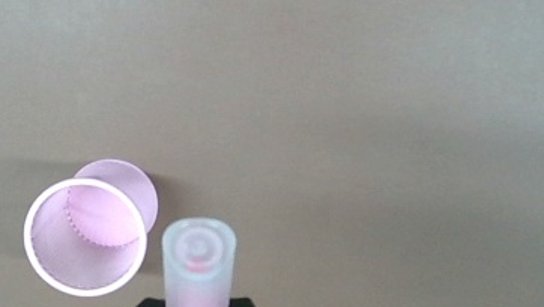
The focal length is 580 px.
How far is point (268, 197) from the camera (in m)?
0.522
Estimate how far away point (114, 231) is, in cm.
52.1
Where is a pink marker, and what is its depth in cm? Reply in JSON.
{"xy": [196, 244], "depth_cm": 12.4}
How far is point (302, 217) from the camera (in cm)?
52.5
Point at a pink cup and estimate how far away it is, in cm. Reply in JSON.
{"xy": [89, 221], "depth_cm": 52.2}
